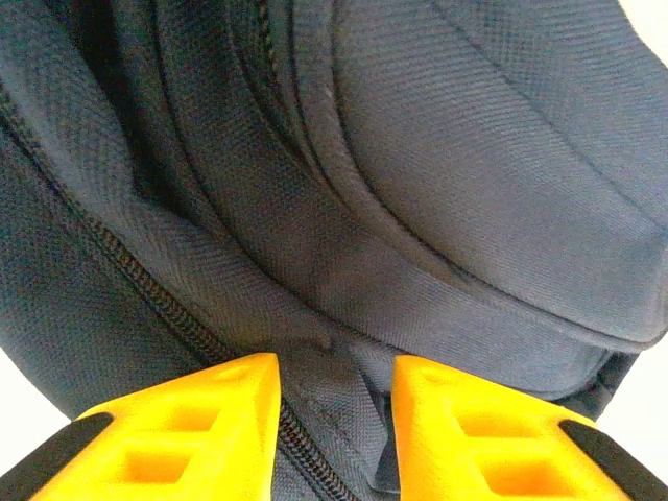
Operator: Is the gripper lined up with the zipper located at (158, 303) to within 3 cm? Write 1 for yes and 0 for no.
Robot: 0
